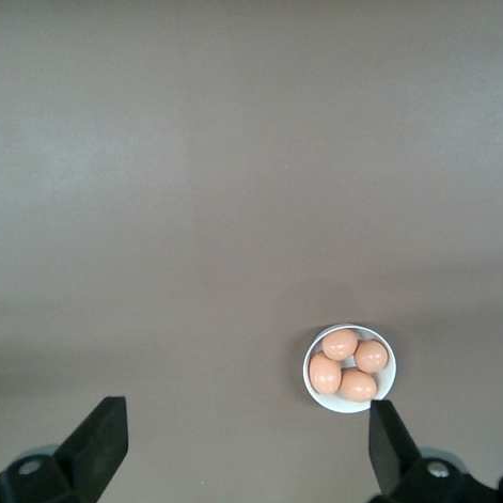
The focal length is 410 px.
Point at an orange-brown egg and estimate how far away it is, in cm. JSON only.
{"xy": [358, 384], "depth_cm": 52.1}
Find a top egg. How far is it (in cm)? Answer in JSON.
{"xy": [339, 344], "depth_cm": 51.4}
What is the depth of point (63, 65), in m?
0.513
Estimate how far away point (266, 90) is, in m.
0.518
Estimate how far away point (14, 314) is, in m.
0.563
